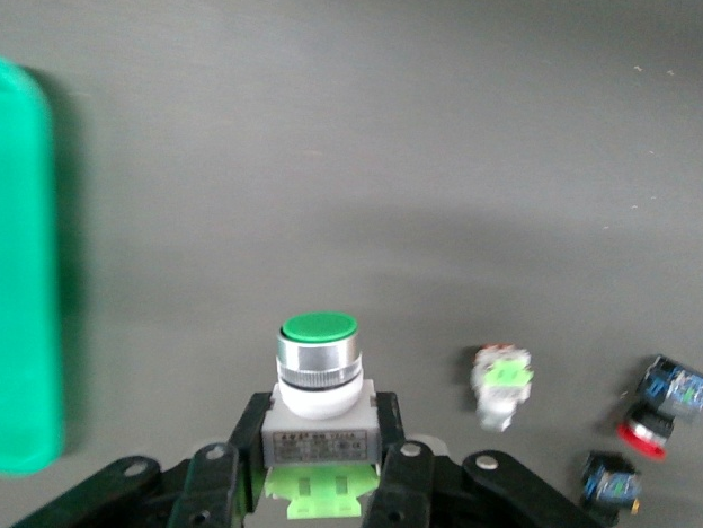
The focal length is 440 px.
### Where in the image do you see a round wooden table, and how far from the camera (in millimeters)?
round wooden table not found

### Where in the image can you see a green button?
(317, 384)

### More than 820 mm between the camera and the point at (8, 476)?
nope

